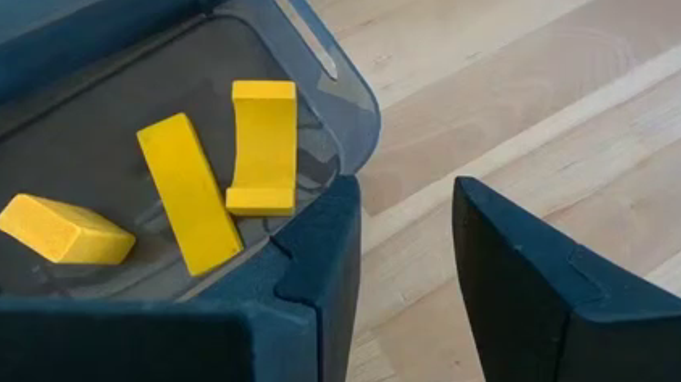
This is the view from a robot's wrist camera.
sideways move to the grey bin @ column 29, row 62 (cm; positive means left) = 17
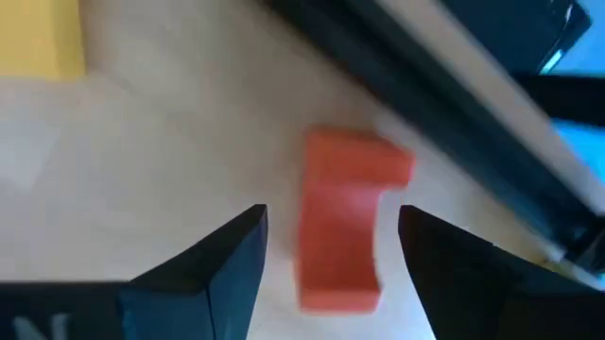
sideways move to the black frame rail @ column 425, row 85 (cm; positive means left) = -3
